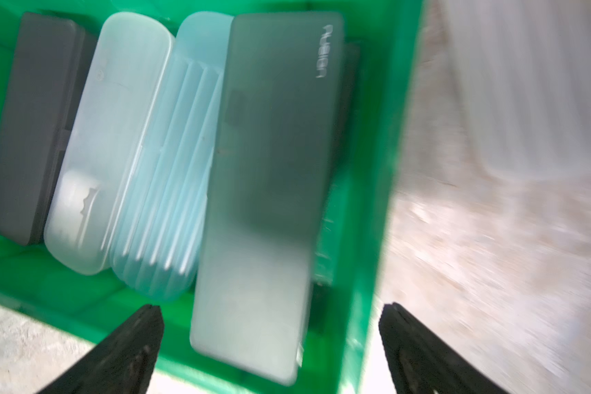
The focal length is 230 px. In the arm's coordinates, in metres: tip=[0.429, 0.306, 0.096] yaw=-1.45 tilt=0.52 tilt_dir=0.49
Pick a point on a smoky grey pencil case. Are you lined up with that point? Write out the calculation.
Smoky grey pencil case: at (270, 178)
Going straight down, the gripper lands at: (278, 281)
Offset right in the image ≈ -0.005 m
Offset up in the image ≈ 0.056 m
Image right, in the arm's axes = (cos(yaw), sin(yaw)) = (cos(-1.45), sin(-1.45)) = (0.121, -0.993)
Image up, in the arm's axes = (-sin(yaw), cos(yaw)) = (0.993, 0.121)
Move = offset right * image right + offset up * image up = -0.005 * (0.121, -0.993) + 0.056 * (0.993, 0.121) = (0.055, 0.012) m
New position = tip + move = (0.429, 0.306) + (0.055, 0.012) = (0.484, 0.318) m
Distance to move = sqrt(0.055^2 + 0.012^2) = 0.056 m
Lined up (within 0.02 m)? 0.056 >= 0.02, so no
